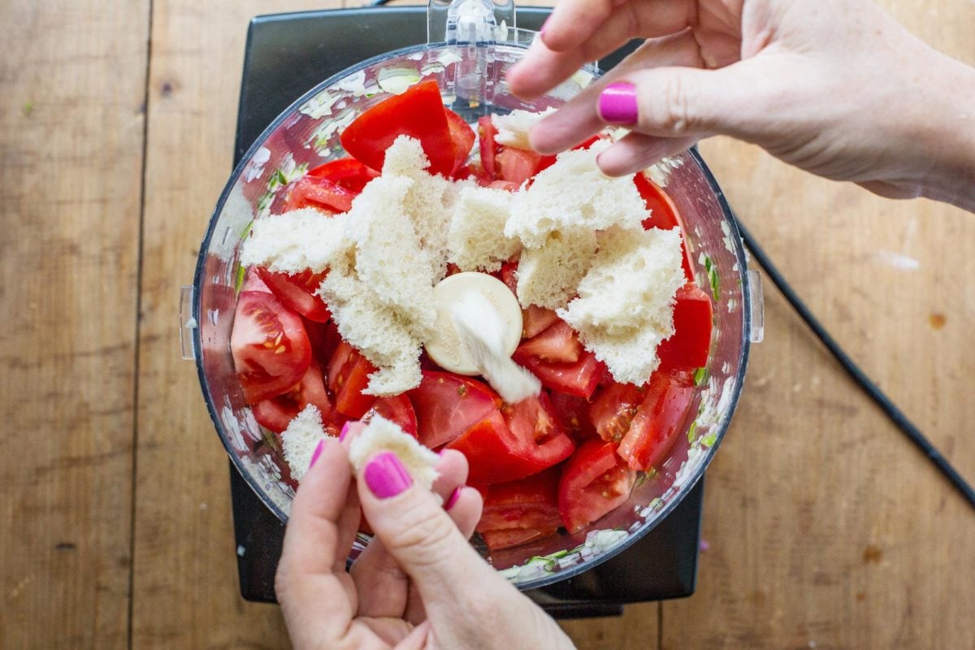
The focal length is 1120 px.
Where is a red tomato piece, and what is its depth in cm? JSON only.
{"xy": [513, 443], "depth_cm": 39.9}
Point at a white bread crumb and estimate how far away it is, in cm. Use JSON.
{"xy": [629, 301], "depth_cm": 38.3}
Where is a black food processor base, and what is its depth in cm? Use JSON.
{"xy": [259, 104], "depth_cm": 44.6}
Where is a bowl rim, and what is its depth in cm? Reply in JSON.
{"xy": [629, 537], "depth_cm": 40.1}
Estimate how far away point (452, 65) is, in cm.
43.0
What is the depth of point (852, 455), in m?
0.51
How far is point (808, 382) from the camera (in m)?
0.50
